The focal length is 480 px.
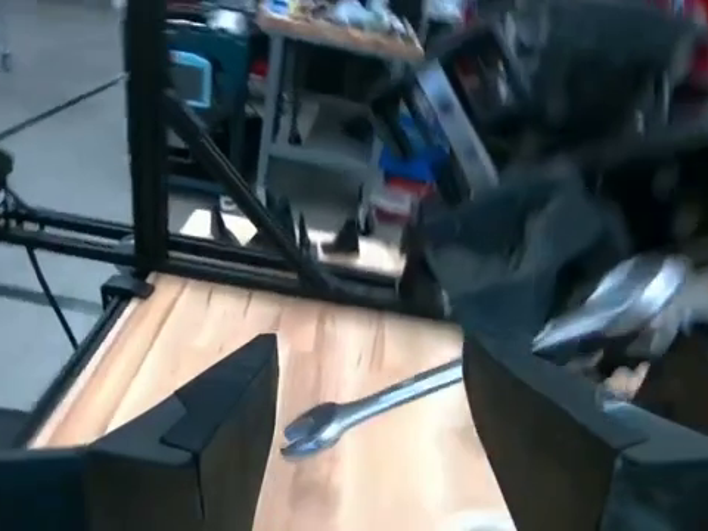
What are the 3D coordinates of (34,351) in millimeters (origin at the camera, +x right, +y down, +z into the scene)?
(-1071, 289, 1514)

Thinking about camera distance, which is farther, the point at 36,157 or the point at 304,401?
the point at 36,157

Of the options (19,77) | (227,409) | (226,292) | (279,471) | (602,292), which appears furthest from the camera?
(19,77)

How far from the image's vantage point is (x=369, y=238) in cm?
75.7

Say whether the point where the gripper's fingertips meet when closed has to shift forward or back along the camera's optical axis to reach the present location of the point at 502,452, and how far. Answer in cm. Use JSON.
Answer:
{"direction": "back", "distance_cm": 2.2}

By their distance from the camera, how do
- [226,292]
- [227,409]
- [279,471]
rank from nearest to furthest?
1. [227,409]
2. [279,471]
3. [226,292]

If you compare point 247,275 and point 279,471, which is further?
point 247,275

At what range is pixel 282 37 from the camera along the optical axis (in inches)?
84.04

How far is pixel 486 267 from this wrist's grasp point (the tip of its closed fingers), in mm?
81

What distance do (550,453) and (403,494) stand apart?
398 millimetres

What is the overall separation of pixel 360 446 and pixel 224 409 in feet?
1.39

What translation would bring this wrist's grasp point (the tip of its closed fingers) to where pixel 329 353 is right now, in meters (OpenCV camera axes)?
(-0.032, 0.084, 0.448)

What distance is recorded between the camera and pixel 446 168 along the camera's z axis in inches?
7.82

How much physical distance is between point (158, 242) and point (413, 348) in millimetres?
350

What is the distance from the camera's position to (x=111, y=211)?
2219 millimetres

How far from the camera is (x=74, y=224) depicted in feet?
2.06

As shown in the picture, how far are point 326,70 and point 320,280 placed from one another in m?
2.68

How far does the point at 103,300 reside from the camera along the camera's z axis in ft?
1.88

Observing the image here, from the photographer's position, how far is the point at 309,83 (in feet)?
9.92

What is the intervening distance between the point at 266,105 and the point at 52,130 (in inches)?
59.70

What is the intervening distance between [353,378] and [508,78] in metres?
0.40

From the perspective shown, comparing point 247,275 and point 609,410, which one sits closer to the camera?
point 609,410

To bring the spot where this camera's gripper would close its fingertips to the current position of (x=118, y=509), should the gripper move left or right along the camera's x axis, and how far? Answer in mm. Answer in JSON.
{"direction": "left", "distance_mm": 23}

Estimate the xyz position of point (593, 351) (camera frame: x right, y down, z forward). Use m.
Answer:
(0.086, 0.031, 0.176)

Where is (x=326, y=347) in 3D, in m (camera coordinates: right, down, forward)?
(-0.033, 0.097, 0.567)

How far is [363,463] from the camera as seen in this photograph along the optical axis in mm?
446

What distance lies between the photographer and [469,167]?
188 millimetres
